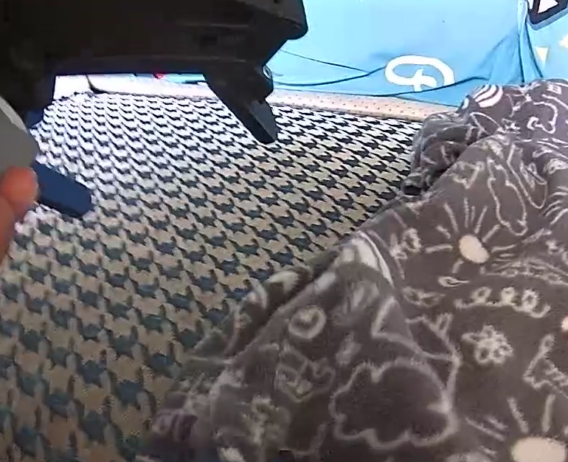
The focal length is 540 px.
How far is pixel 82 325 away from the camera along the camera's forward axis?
24.6 cm

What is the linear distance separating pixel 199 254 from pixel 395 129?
25.4cm

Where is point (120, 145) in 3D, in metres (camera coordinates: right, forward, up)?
(-0.147, 0.486, 0.081)

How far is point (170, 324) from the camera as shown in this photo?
24.7 cm

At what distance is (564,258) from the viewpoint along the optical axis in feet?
0.639

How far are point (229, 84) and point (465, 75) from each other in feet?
1.351

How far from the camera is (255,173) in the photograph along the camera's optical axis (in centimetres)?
40.7

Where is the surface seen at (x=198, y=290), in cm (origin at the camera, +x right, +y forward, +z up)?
(-4.2, 27.2, -2.9)

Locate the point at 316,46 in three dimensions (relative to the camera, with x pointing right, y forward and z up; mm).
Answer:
(37, 585, 205)

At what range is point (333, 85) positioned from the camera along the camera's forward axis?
0.581 metres

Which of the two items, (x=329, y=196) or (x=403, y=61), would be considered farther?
(x=403, y=61)

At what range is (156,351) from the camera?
22.9 cm

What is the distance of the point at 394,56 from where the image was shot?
547 mm

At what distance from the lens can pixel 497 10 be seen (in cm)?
48.8

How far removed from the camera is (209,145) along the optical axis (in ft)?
1.544

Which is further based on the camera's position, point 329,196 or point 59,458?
point 329,196

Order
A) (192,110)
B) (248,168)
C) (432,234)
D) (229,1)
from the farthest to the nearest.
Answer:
(192,110)
(248,168)
(432,234)
(229,1)

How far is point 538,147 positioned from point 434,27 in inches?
11.32

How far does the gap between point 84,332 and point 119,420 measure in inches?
2.49

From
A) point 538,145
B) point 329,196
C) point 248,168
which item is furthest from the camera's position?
point 248,168

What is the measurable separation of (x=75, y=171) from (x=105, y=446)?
0.305m

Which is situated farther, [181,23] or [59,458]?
[59,458]

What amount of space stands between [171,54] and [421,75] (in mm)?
439
